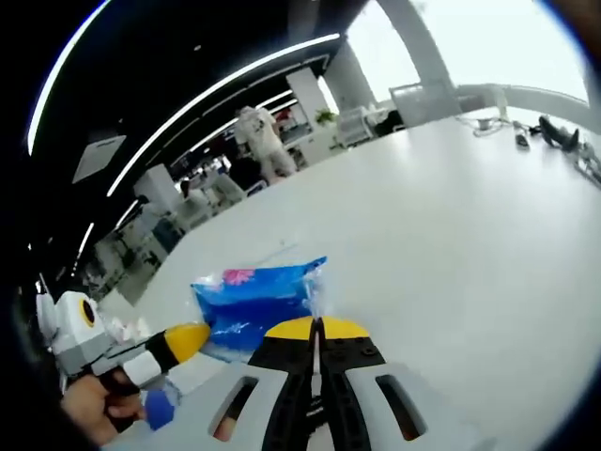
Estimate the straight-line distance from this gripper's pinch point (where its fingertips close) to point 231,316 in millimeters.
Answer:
85

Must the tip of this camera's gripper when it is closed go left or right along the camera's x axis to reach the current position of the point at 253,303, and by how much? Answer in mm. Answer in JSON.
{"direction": "left", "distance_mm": 59}

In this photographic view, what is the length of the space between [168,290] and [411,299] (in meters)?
0.643

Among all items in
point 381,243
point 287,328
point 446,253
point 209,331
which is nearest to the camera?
point 287,328

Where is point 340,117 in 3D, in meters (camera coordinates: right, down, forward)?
(0.428, -1.746, 2.725)

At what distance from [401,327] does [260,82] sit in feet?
17.968

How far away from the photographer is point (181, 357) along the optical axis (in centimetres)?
10.9

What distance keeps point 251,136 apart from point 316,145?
3.426 feet

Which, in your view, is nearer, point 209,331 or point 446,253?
point 209,331

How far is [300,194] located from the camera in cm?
62.7

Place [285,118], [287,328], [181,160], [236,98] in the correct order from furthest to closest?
[285,118]
[236,98]
[181,160]
[287,328]

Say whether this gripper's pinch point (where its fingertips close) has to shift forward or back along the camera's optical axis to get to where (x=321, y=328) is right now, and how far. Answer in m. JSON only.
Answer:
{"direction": "back", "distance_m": 0.027}

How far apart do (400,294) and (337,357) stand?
0.513ft

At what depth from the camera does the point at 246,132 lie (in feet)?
7.244

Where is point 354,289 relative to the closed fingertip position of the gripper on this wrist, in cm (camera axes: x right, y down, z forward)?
(4.0, 1.8, 10.8)

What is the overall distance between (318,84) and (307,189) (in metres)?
5.379

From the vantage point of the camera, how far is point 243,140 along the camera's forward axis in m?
2.286

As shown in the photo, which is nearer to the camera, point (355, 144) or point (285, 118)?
point (355, 144)

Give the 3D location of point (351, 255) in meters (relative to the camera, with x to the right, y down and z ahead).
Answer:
(0.058, 0.037, 0.292)

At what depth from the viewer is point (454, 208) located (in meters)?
0.262

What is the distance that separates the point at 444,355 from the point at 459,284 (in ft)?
0.270

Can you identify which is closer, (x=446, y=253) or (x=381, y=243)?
(x=446, y=253)

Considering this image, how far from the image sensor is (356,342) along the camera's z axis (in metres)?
0.081

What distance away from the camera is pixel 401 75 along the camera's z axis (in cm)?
220.3

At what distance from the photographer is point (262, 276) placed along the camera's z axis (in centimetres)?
16.9

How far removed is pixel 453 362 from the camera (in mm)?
110

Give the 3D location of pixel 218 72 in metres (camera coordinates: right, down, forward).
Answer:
(-1.798, -2.995, 2.566)
